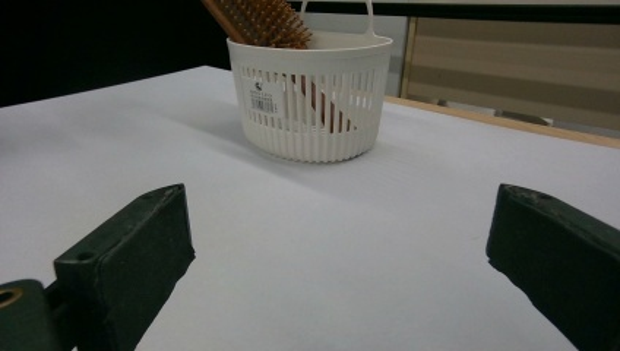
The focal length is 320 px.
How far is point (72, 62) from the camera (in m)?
0.803
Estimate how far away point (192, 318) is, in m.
0.159
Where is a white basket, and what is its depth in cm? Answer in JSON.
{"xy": [310, 91], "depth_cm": 26.2}
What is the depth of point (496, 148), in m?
0.326
